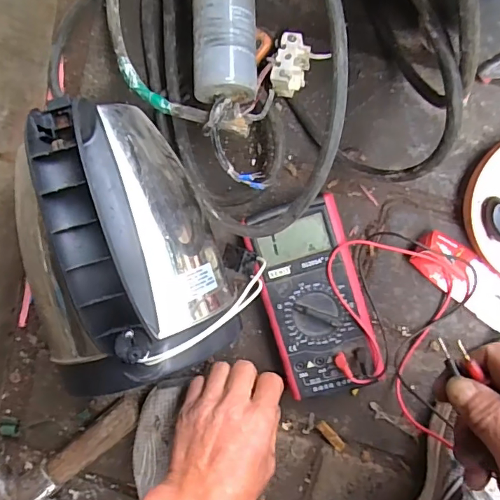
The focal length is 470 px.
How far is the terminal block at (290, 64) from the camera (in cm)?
39.4
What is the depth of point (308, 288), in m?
0.418
